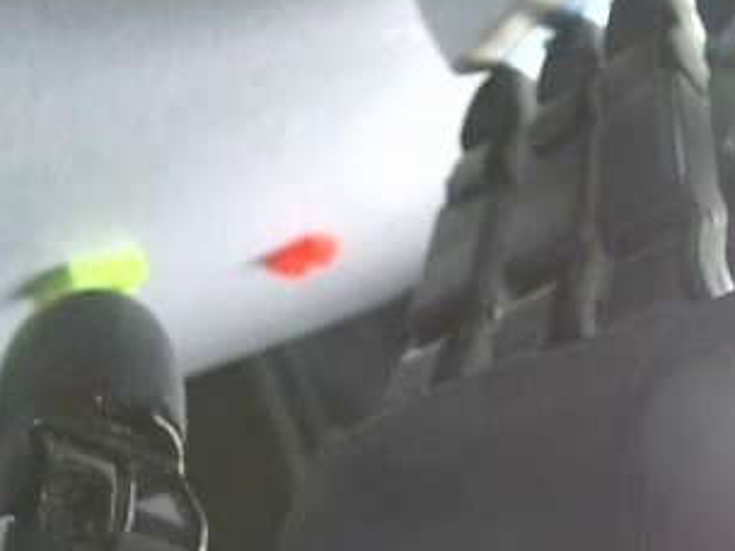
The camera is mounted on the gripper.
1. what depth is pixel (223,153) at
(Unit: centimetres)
About 27.9 centimetres from the camera.
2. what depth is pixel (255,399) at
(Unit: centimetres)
About 84.3 centimetres from the camera.
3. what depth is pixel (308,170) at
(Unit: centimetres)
About 33.8 centimetres from the camera.
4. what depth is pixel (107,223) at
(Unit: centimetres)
About 30.0 centimetres from the camera.
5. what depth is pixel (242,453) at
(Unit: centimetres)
About 83.1 centimetres from the camera.
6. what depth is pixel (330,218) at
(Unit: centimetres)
About 44.0 centimetres from the camera.
